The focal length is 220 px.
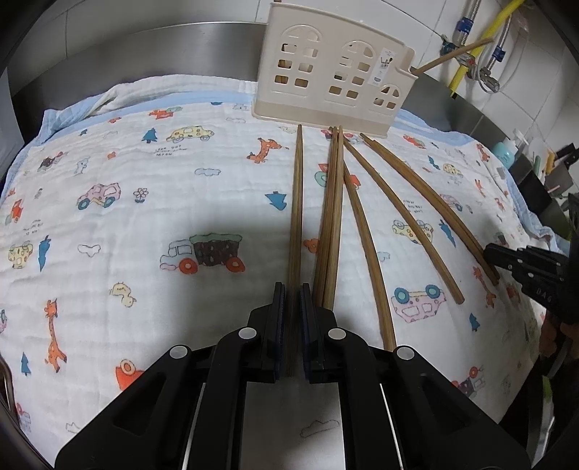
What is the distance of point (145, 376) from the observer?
51 millimetres

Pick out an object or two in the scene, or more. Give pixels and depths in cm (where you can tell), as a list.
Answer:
- steel backsplash (163, 54)
- cartoon-print cloth (144, 216): 13.5 cm
- cream house-shaped utensil holder (325, 79): 20.1 cm

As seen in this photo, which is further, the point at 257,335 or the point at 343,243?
the point at 343,243

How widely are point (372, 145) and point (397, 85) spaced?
0.091 m

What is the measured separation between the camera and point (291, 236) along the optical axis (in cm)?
15.1

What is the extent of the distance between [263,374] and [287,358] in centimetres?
4.6

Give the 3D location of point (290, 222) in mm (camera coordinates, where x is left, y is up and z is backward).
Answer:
(1, 8, -159)

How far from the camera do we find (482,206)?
10.23 inches

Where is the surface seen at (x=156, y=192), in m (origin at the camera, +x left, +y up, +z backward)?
(0.106, 0.032, -0.149)

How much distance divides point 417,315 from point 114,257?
21.4cm

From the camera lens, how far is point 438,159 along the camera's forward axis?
30.0cm

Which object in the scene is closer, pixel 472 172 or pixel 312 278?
pixel 312 278

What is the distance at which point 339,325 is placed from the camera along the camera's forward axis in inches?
4.88

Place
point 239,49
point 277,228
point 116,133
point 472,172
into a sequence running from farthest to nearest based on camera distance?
point 472,172 → point 239,49 → point 116,133 → point 277,228

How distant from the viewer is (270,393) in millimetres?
94

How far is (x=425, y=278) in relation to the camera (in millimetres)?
156

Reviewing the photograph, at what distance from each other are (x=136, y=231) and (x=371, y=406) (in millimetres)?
161

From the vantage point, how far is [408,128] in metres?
0.343
